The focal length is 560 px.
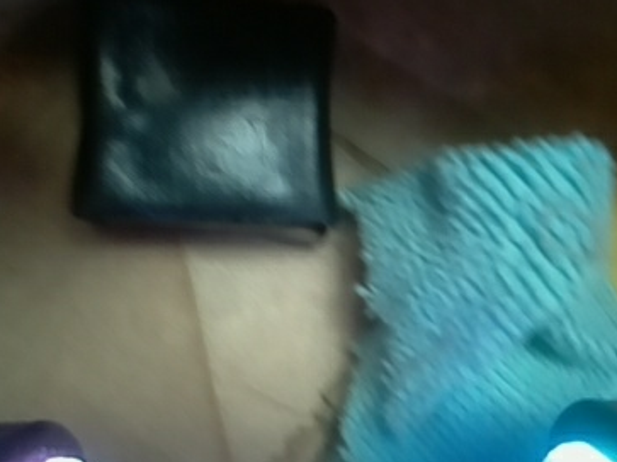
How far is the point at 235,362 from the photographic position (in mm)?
123

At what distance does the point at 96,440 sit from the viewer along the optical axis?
117 millimetres

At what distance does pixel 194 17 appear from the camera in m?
0.116

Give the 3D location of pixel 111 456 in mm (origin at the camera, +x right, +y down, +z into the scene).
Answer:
(-43, 49, 116)

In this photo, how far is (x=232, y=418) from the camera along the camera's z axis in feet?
0.397

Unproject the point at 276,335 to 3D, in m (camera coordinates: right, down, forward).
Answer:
(-0.007, 0.023, 0.125)

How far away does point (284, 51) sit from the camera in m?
0.119

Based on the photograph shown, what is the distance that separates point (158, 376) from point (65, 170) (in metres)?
0.051

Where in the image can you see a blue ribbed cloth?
(486, 357)

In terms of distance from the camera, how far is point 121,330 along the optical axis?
121 millimetres

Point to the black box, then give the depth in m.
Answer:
[204,106], 0.115 m

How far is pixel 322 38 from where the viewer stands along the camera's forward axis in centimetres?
12.1

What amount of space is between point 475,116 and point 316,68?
0.043 meters

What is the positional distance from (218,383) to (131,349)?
0.021m

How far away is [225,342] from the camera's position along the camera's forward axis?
12.4 cm

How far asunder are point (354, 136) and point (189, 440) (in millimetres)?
78
